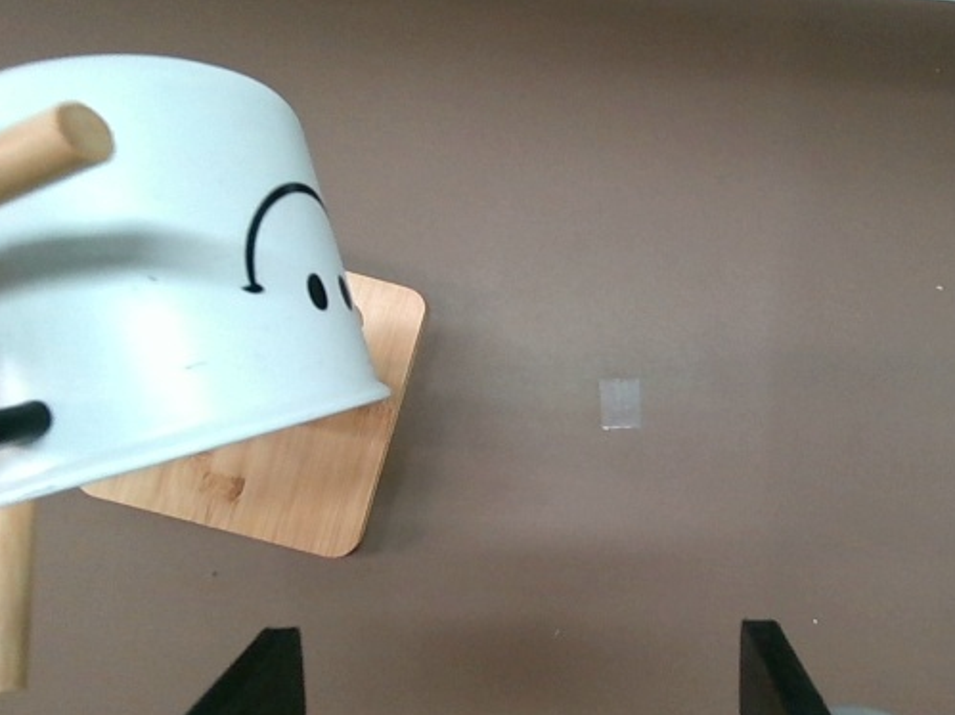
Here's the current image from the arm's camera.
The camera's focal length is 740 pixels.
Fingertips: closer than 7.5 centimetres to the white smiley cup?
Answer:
Nope.
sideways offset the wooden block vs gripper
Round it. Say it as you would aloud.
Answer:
Left: fifteen centimetres.
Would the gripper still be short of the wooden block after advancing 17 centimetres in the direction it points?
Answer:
Yep.
